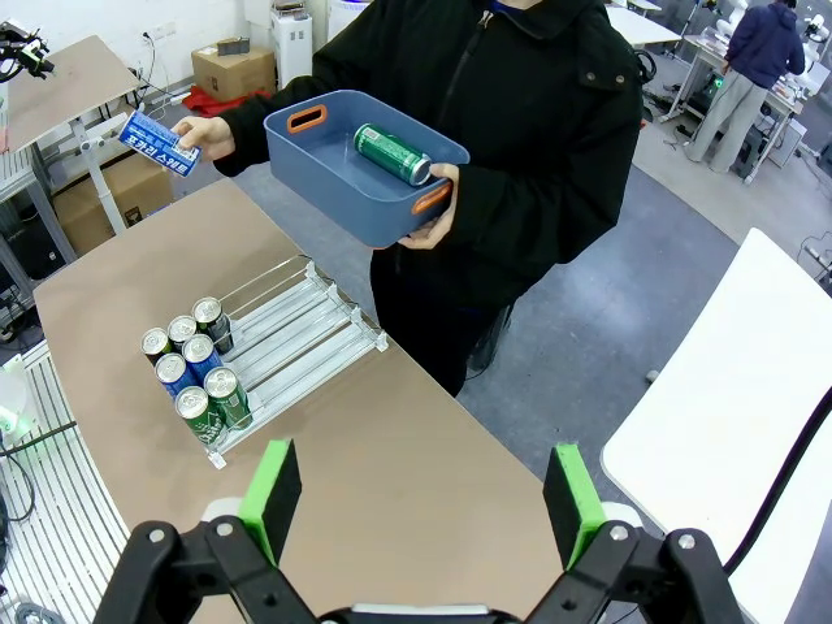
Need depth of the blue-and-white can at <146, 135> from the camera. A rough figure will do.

0.62 meters

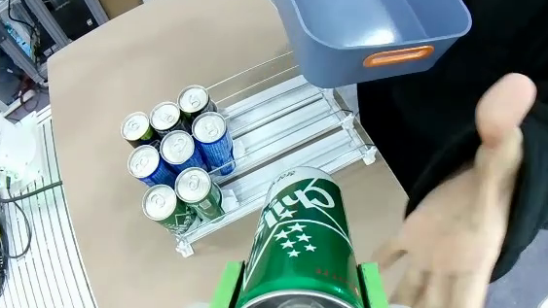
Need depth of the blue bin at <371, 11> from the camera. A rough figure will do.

0.44 meters

